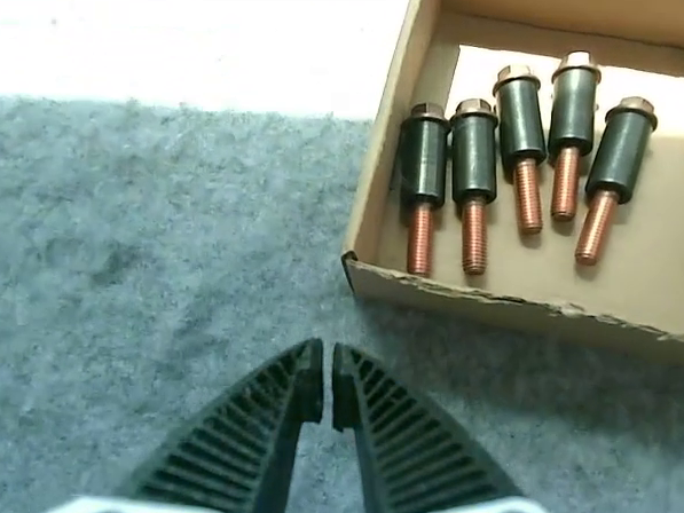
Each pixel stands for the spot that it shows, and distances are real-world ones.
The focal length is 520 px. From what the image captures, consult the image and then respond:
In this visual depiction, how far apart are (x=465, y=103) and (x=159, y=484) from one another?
0.185 metres

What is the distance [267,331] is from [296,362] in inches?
3.58

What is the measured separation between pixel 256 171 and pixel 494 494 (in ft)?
0.592

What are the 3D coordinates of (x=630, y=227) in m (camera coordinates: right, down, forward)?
(0.118, -0.012, 0.208)

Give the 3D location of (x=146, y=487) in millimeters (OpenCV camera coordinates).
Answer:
(-30, 36, 81)

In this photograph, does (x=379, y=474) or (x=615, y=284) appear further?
(x=615, y=284)

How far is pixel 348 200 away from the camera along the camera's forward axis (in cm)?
22.4

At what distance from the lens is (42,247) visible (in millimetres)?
226

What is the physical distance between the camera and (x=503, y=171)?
0.220m

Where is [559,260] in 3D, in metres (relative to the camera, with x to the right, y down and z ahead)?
(0.088, 0.002, 0.206)

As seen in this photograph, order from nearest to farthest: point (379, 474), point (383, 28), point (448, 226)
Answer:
1. point (379, 474)
2. point (448, 226)
3. point (383, 28)

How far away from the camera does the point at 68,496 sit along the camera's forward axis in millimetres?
192

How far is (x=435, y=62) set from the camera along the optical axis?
0.244 metres

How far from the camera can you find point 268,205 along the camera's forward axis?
0.225 metres

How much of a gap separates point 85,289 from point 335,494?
0.130m

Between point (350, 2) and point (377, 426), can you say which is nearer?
point (377, 426)

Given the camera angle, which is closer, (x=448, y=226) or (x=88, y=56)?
(x=448, y=226)

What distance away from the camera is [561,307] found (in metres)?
0.153

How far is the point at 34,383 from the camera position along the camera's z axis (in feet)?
0.679

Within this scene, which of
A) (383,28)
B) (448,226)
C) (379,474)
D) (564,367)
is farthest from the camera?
(383,28)

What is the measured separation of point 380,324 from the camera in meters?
0.204

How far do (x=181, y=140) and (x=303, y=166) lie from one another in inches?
2.29

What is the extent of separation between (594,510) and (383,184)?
0.453ft
